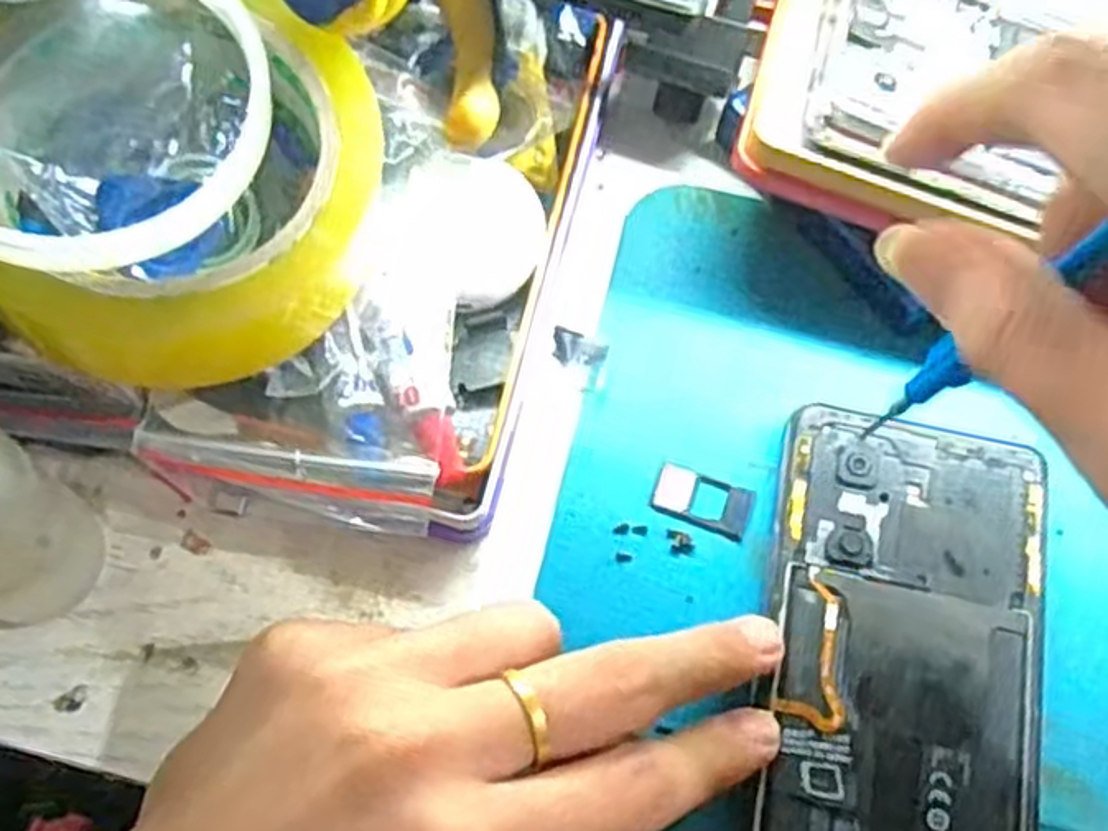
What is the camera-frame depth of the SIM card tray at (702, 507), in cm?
29.1
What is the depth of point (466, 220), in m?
0.292
